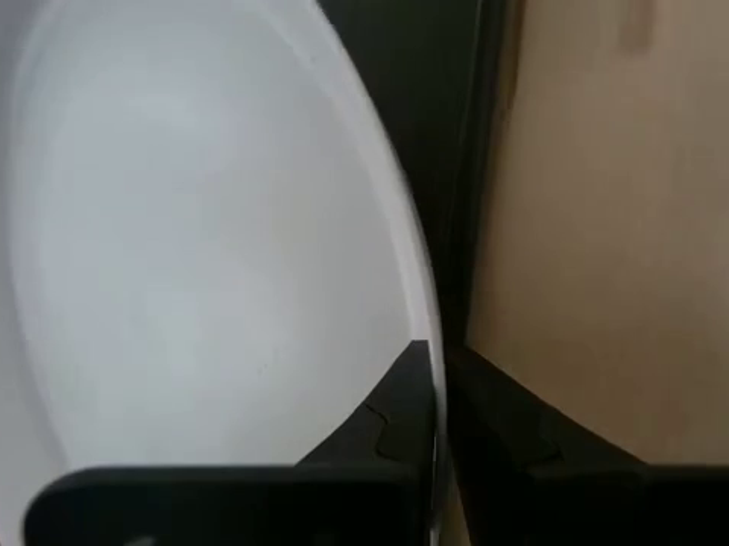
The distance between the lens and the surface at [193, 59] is 154 mm.
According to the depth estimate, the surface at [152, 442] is 180 mm from the camera.
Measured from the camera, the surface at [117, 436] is 189 mm away.
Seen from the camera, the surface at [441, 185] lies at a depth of 200 mm.
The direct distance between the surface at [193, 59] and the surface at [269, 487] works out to 151 mm.
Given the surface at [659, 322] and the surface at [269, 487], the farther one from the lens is the surface at [659, 322].
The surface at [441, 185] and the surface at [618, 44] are 85 mm apart.
